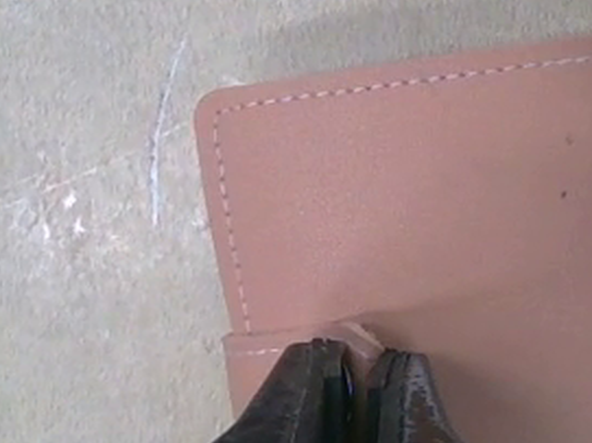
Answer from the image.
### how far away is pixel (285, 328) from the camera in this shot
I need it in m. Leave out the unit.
0.156

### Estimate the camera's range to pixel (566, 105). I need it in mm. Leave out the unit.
145

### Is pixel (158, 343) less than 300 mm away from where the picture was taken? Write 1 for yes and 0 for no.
1

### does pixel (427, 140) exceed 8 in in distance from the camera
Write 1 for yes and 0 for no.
0

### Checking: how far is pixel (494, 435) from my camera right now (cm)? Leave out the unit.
15.3

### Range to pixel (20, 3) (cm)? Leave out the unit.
18.6

